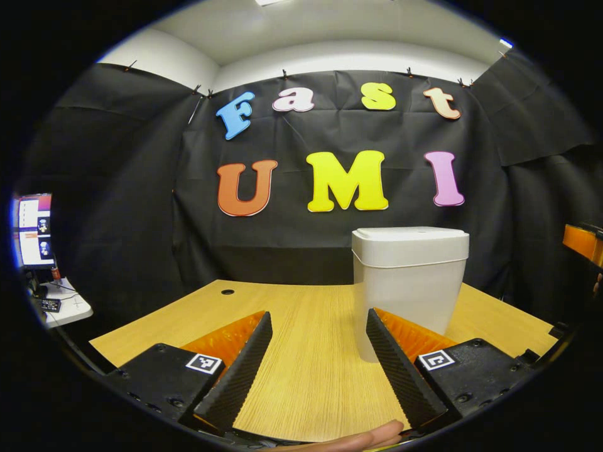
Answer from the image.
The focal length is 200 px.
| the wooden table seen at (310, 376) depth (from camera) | 24.9cm |
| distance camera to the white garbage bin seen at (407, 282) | 23.6cm |
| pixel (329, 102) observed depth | 86.2cm |
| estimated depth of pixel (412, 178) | 76.6cm |
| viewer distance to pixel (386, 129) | 80.7cm |
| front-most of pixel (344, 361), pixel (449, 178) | pixel (344, 361) |
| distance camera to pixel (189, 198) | 86.6cm |
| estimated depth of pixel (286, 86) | 90.0cm |
